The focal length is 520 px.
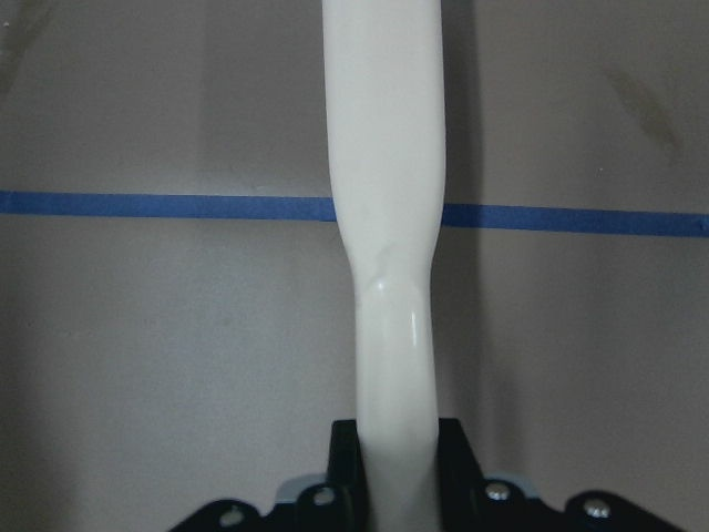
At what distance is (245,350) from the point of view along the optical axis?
0.23 metres

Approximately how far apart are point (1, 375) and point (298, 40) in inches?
7.82

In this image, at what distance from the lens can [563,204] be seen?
22.0 cm

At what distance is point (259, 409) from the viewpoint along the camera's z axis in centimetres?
22.5

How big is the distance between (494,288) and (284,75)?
129 millimetres

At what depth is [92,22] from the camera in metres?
0.23

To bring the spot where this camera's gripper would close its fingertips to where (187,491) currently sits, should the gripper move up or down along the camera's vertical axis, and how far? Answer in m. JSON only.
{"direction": "down", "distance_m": 0.041}

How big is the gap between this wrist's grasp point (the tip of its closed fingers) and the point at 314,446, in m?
0.07

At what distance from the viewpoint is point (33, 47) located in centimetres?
22.7

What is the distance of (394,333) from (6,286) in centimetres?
18.5

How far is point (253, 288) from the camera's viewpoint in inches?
8.84

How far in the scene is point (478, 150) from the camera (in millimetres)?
221

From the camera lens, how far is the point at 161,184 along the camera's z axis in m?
0.23

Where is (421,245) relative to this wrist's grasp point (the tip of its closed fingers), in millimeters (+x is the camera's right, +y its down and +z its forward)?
(9, -64, 6)

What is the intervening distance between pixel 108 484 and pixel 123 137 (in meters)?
0.15

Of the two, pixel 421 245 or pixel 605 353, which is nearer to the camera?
pixel 421 245

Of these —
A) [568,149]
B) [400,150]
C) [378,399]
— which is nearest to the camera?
[378,399]

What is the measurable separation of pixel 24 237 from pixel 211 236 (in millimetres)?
84

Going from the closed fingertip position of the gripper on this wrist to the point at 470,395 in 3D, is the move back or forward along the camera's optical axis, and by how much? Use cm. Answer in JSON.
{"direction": "forward", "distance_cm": 6.2}

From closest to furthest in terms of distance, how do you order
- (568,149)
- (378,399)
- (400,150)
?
(378,399) → (400,150) → (568,149)

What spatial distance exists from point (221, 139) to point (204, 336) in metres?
0.09

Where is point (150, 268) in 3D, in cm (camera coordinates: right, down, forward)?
(-9.1, 0.1, 22.6)

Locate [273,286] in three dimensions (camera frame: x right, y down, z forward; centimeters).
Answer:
(-3.6, 0.9, 22.4)

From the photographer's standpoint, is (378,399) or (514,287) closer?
(378,399)

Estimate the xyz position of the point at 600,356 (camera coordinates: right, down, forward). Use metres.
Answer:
(0.104, 0.039, 0.220)

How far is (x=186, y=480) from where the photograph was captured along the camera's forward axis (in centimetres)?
22.6

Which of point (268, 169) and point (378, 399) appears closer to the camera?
point (378, 399)
